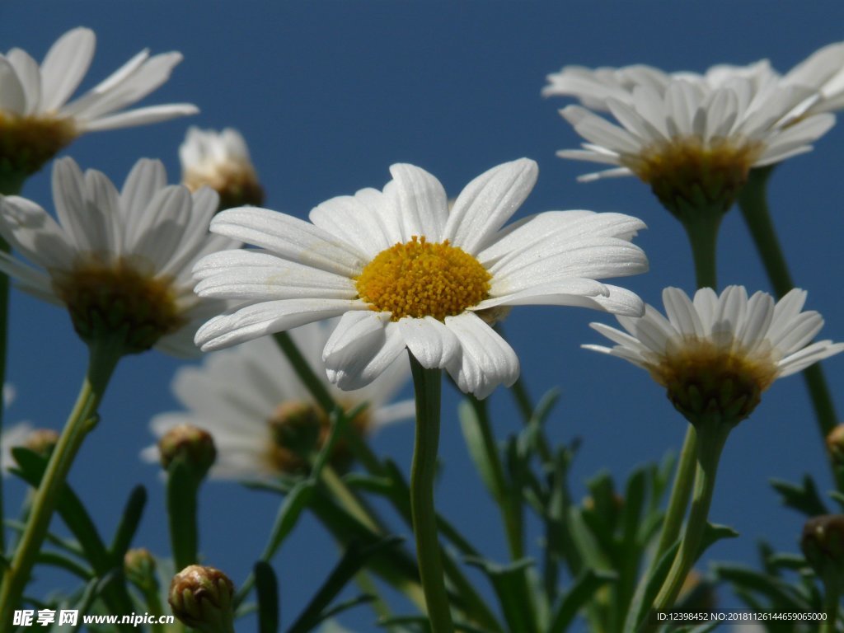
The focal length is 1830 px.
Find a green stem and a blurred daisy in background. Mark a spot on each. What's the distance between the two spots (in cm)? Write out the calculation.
Green stem: pixel (784, 285), depth ≈ 24.4 cm
Blurred daisy in background: pixel (274, 406), depth ≈ 27.7 cm
Difference across the image ≈ 7.3 cm
Depth difference = 27.7 − 24.4 = 3.3 cm
Straight-line distance = √(difference across the image² + depth difference²) = √(7.3² + 3.3²) = 8.0 cm
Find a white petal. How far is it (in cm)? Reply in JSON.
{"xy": [269, 319], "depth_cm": 17.1}
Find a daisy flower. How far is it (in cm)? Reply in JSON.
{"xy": [417, 274], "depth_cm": 18.1}
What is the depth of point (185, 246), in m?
0.200
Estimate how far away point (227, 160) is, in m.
0.269
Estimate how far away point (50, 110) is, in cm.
22.3
